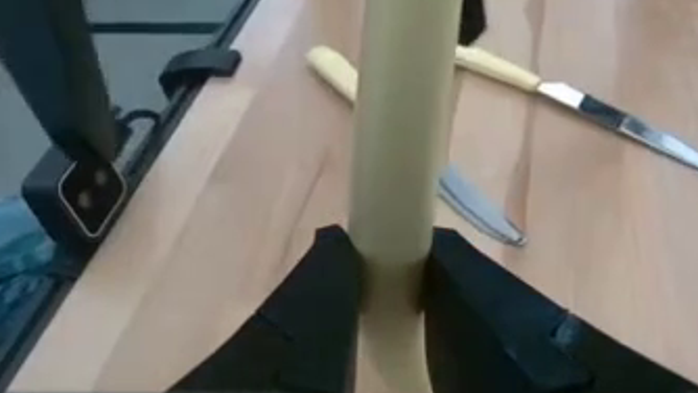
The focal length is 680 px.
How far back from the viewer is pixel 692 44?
416 mm

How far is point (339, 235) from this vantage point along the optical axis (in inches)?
4.04

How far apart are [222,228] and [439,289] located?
293 millimetres

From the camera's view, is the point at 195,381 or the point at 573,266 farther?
the point at 573,266

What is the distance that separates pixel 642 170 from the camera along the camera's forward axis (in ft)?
1.16

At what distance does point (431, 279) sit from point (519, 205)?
0.27m

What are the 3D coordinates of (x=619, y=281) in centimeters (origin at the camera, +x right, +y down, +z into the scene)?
(12.0, 3.7, 31.1)

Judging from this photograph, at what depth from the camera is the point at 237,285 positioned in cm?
34.3

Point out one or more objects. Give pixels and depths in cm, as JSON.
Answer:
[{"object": "pale yellow-handled slim utensil", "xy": [398, 55], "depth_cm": 8.3}]

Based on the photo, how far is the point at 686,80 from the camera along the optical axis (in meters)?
0.40

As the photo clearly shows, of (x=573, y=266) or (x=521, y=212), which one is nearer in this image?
(x=573, y=266)

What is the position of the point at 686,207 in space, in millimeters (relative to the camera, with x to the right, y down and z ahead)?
(162, 5, 332)

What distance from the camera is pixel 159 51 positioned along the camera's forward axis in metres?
2.18

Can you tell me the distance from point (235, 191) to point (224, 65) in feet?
0.41

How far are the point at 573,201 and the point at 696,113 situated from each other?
96 mm

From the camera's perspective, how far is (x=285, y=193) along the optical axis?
0.38m

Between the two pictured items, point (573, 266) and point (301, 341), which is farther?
point (573, 266)

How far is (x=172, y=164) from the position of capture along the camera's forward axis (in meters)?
0.42
